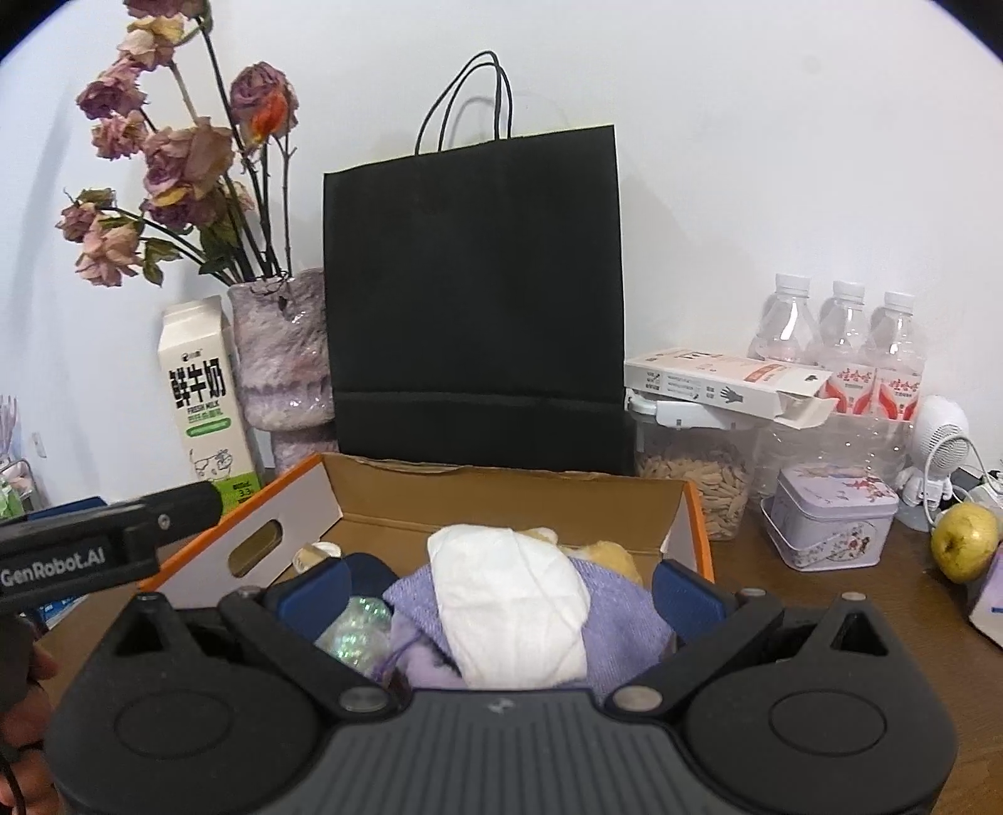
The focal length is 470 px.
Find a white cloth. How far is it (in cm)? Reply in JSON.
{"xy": [513, 598], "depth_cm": 22.8}
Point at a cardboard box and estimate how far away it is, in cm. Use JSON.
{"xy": [778, 392], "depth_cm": 27.1}
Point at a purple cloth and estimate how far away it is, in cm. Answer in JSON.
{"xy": [625, 635], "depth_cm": 22.2}
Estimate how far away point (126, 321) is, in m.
0.591
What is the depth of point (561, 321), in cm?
32.0
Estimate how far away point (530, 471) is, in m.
0.360
